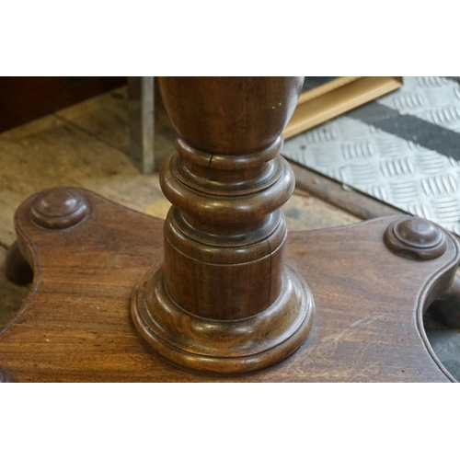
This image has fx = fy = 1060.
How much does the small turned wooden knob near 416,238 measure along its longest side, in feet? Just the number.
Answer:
0.3
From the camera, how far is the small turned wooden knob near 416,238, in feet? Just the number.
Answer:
4.4
